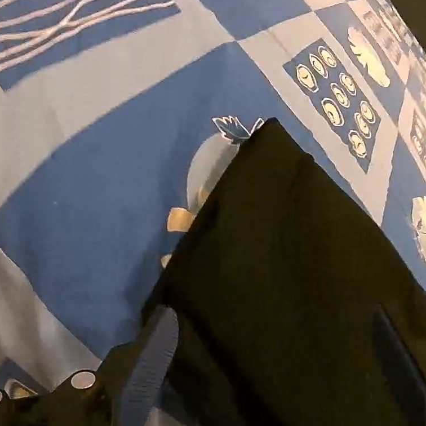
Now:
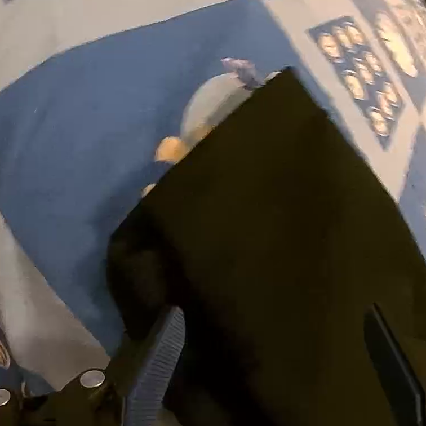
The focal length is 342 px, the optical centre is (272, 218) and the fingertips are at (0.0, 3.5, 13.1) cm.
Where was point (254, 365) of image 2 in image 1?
[273, 391]
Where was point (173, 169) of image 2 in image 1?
[185, 238]
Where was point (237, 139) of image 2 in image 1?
[235, 203]
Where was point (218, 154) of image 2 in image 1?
[221, 218]
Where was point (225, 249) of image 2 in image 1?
[238, 306]
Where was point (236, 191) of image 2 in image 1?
[240, 253]
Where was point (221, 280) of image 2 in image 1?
[238, 333]
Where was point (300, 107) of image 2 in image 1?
[287, 154]
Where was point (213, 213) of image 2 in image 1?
[224, 276]
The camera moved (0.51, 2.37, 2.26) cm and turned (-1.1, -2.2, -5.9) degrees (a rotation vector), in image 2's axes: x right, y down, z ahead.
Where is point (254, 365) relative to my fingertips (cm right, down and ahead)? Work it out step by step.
Match in image 1: (273, 391)
Lens distortion: too large to triangulate
Depth ≈ 13.7 cm
Right of the camera ≈ -0.8 cm
Down from the camera ≈ 6.3 cm
Offset = (right, down, depth) - fingertips = (-0.8, 6.3, 13.7) - (0.0, 3.5, 13.1) = (-0.8, 2.8, 0.6) cm
Would closing now pinch that exact spot? no
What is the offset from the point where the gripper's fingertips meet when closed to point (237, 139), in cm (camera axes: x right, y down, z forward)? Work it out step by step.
Match in image 1: (235, 203)
Lens distortion: small
Corrected for the turn = (235, 203) rotated by (1.1, 2.2, 5.9) degrees = (250, 193)
Disparity in y = 193 - 139 = 54 px
Pixels from centre = 193 - 218 = -25 px
Depth = (focal length × move down - pixels from centre × move ahead) / disparity = (342 × 2.37 - (-25) × 2.26) / 54 = (810.54 - (-56.5)) / 54 = 867.04 / 54 = 16.1 cm
Right of the camera = (x - centre x) × depth / focal length = (237 - 272) × 16.1 / 342 = -1.6 cm
Down from the camera = (y - centre y) × depth / focal length = (139 - 218) × 16.1 / 342 = -3.7 cm
Offset = (right, down, depth) - fingertips = (-1.6, -3.7, 16.1) - (0.0, 3.5, 13.1) = (-1.6, -7.2, 3.0) cm
Would closing now pinch that exact spot? no
